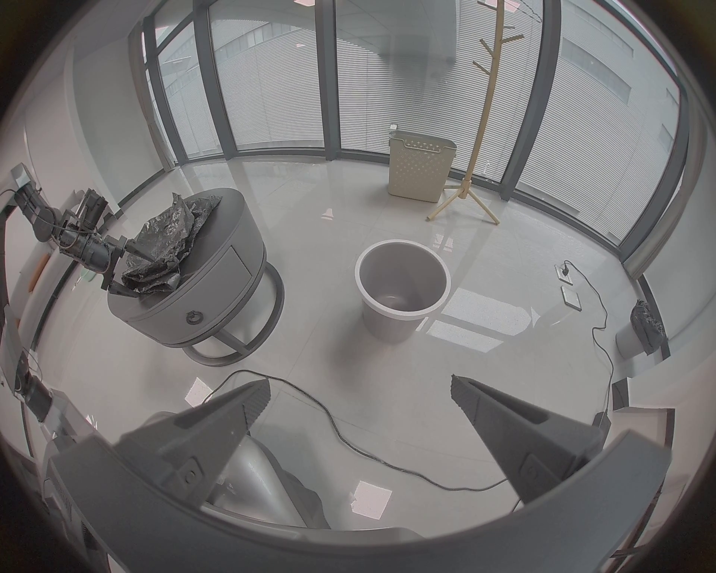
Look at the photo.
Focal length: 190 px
Prompt: How far back from the lens is the spot at column 409, row 257? (Unit: millimetres) Answer in a sentence.
Response: It's about 538 mm away.

Prompt: How far back from the lens is the spot at column 375, row 249? (Unit: millimetres) Answer in a sentence.
Response: It's about 509 mm away.

Prompt: How far back from the lens is the spot at column 214, row 340? (Unit: millimetres) Answer in a sentence.
Response: It's about 581 mm away.

Prompt: How far back from the lens is the spot at column 333, row 171? (Unit: millimetres) Answer in a sentence.
Response: It's about 1362 mm away.

